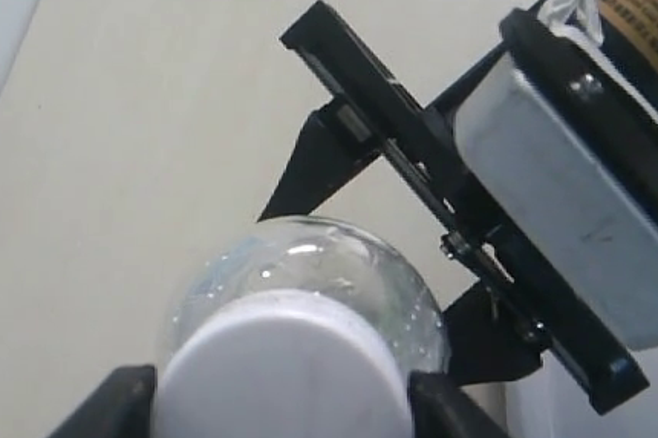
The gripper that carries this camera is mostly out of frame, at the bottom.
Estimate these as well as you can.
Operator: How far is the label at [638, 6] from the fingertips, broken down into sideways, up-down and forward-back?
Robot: 9.8 cm to the right, 5.5 cm up and 11.8 cm forward
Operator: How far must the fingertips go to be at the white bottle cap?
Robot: approx. 2.2 cm
